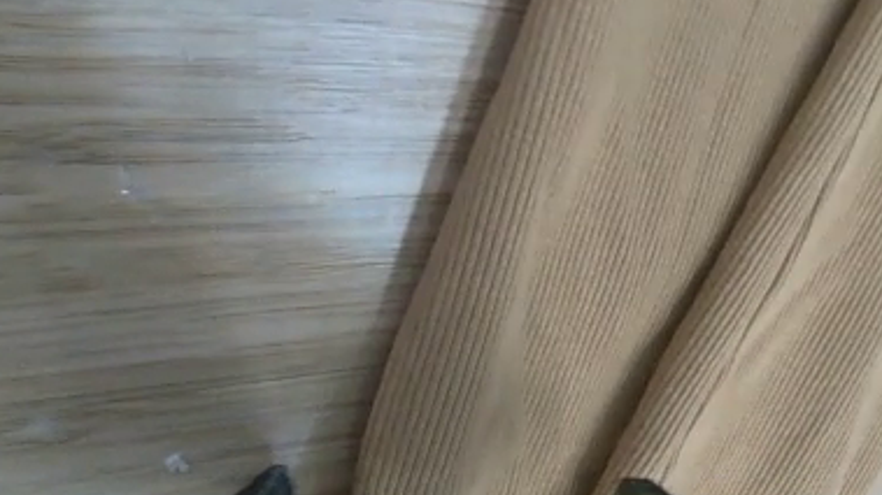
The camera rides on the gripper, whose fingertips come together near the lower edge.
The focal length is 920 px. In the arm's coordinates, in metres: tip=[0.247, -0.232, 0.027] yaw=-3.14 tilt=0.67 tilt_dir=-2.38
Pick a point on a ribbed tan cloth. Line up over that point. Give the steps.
Ribbed tan cloth: at (820, 47)
Going straight down, the gripper lands at: (425, 457)
Error right in the picture ≈ 0.086 m
Error up in the picture ≈ 0.064 m
Picture right, in the arm's axes = (cos(yaw), sin(yaw)) = (cos(-3.14), sin(-3.14)) = (-1.000, -0.002)
Picture up, in the arm's axes = (-sin(yaw), cos(yaw)) = (0.002, -1.000)
Move = error right × picture right + error up × picture up = 0.086 × (-1.000, -0.002) + 0.064 × (0.002, -1.000) = (-0.086, -0.064) m
Goal = tip + move = (0.247, -0.232) + (-0.086, -0.064) = (0.161, -0.296) m
Distance to move = √((-0.086)² + (-0.064)²) = 0.107 m
Lined up already (within 0.02 m)? 0.107 ≥ 0.02, so no
